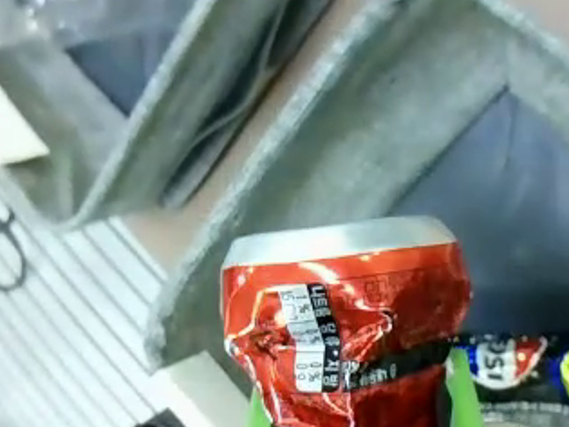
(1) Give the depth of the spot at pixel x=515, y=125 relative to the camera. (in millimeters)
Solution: 294 mm
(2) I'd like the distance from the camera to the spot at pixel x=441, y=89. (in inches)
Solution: 11.8 in
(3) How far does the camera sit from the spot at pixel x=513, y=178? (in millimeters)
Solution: 298 mm
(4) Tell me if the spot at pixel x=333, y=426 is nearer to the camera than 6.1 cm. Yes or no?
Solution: no
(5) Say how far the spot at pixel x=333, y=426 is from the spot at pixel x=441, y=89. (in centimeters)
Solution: 21.5 cm
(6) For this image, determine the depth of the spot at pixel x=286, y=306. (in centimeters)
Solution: 12.3 cm
